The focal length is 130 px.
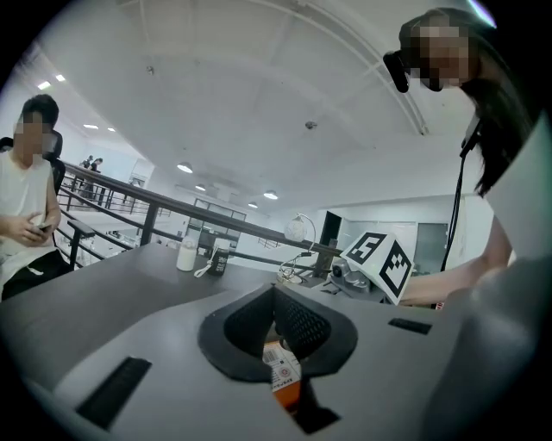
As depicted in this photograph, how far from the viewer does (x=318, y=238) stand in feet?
14.49

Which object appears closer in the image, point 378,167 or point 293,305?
point 293,305

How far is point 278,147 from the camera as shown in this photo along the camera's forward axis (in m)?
3.48

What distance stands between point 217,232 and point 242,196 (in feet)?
7.35

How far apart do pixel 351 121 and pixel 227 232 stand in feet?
20.77

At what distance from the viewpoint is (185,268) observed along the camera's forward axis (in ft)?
1.43

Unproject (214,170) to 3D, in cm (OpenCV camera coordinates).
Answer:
(-262.3, -219.8, 519.0)

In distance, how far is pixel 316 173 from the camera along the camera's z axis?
4103 millimetres

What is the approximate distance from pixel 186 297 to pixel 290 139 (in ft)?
12.34

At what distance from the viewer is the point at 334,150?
301.5 centimetres

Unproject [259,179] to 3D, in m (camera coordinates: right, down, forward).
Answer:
(-0.643, -1.753, 5.310)

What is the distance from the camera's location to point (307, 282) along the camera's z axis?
796 mm

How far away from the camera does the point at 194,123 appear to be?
284.6cm

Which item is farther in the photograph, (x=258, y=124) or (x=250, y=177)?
(x=250, y=177)

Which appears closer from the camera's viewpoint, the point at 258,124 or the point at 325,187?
the point at 258,124

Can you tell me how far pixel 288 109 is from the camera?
2292mm

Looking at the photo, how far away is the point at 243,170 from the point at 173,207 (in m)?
4.65
